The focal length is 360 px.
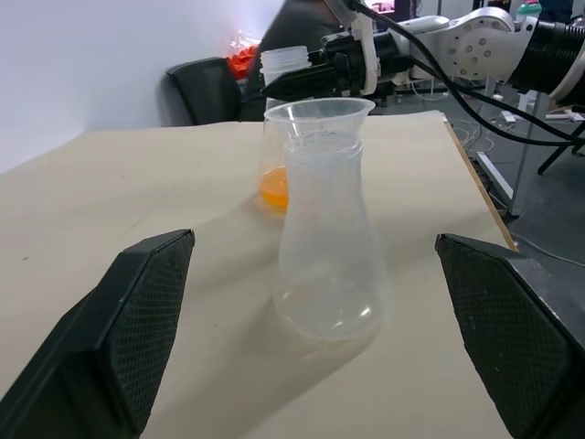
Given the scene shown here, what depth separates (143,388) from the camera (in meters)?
0.07

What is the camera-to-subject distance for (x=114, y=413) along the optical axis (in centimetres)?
6.1

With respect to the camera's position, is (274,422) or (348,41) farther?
(348,41)

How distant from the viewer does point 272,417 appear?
198 millimetres

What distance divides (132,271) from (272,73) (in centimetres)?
30.1

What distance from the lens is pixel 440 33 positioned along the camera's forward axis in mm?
302

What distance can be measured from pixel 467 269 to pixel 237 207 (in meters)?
0.36

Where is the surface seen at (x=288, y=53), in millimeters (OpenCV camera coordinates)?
(-3, -158, 334)

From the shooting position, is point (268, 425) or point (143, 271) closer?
point (143, 271)

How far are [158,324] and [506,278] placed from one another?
7.2cm

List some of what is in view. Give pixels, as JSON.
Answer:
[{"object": "flared funnel", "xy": [320, 112]}, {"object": "dark chair", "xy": [206, 87]}]

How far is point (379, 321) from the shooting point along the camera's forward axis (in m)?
0.25

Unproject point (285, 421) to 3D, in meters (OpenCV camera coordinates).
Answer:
(-0.004, 0.112, 0.195)

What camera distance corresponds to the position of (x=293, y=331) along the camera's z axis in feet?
0.82

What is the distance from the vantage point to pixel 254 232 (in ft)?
1.22

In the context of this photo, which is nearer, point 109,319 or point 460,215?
point 109,319

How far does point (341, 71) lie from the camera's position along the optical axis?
1.010 feet

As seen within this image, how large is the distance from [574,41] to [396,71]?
0.14 m
